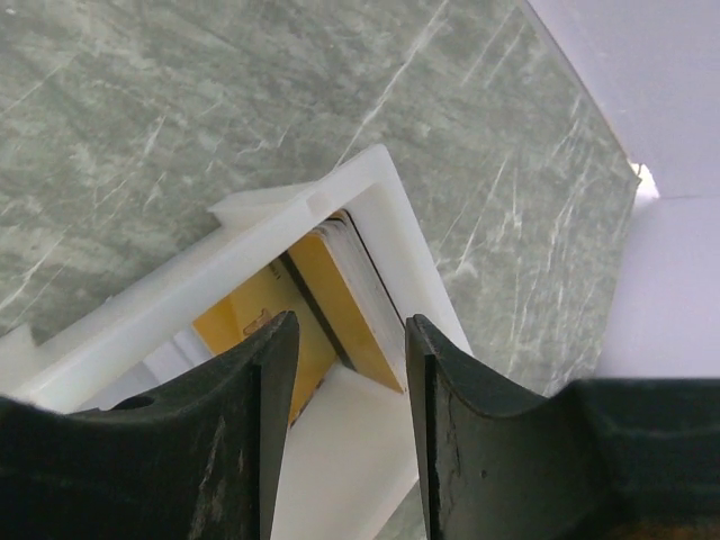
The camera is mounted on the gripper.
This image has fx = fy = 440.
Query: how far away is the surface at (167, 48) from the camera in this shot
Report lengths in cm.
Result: 17.8 centimeters
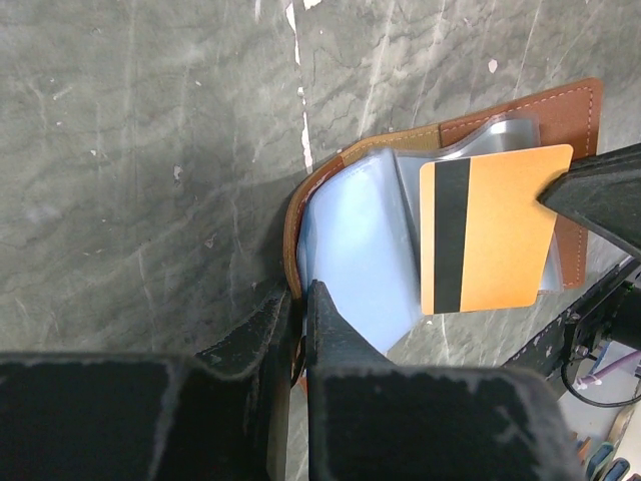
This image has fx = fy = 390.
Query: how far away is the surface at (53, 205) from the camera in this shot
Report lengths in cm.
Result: 10.3 centimeters
